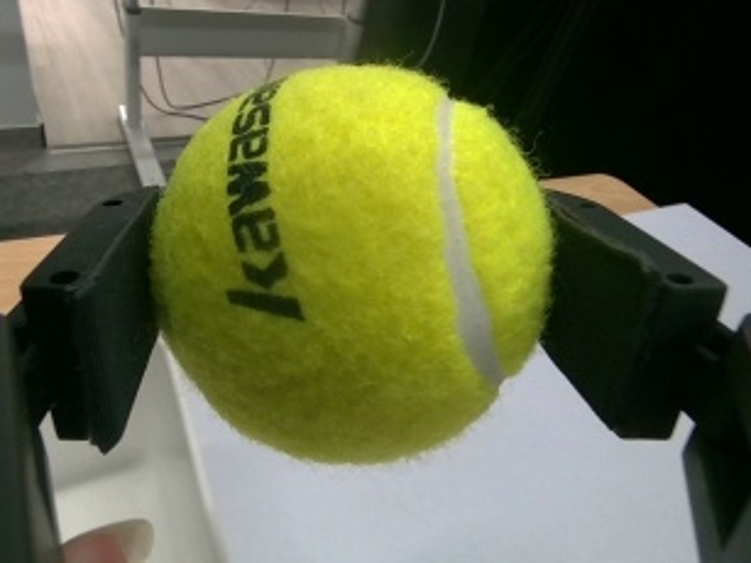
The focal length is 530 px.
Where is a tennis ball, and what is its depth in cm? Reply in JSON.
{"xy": [353, 241], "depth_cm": 7.3}
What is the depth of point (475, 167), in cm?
7.7
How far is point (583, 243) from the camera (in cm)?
8.9
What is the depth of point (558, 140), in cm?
155.3
